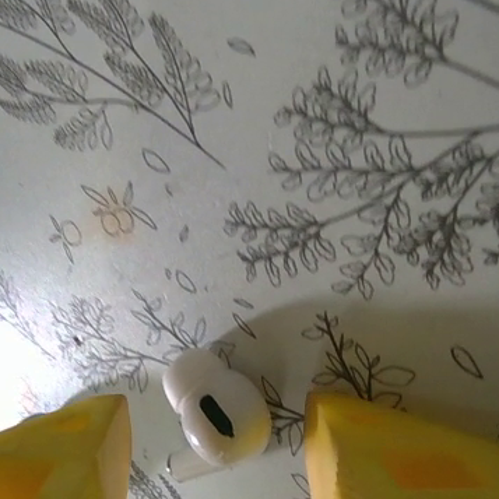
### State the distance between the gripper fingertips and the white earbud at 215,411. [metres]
0.003m

